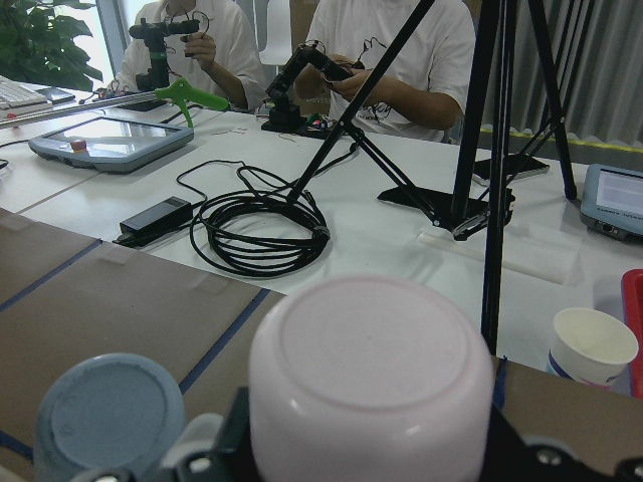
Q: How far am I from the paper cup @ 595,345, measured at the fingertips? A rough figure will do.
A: approx. 35 cm
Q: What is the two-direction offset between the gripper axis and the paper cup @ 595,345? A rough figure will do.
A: right by 23 cm and down by 7 cm
